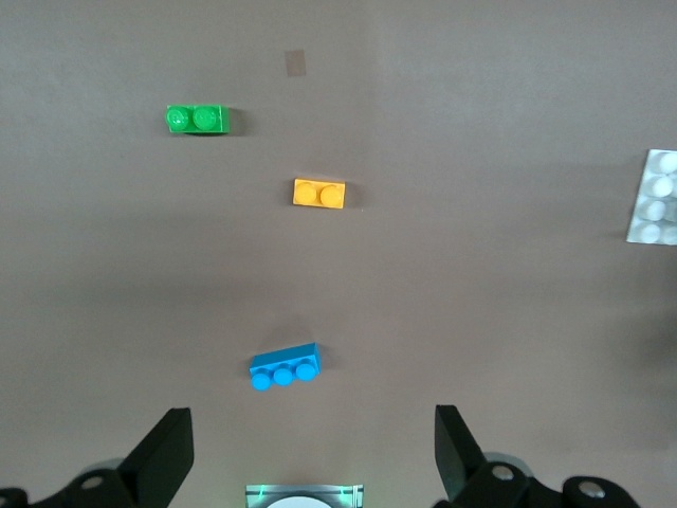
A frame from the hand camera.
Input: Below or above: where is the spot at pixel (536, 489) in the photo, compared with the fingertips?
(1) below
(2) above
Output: (1) below
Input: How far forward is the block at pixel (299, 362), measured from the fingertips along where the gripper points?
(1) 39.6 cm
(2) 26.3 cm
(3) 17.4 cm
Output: (1) 39.6 cm
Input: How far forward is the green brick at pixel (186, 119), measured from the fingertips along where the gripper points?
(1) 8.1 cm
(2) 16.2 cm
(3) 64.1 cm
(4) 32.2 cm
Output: (4) 32.2 cm
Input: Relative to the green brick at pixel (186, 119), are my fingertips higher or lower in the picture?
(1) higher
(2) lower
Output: (2) lower
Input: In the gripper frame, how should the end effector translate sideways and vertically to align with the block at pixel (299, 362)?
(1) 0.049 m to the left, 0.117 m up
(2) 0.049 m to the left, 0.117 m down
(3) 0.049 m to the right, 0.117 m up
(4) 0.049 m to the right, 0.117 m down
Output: (2) 0.049 m to the left, 0.117 m down
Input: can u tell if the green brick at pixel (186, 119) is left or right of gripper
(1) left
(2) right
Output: (1) left
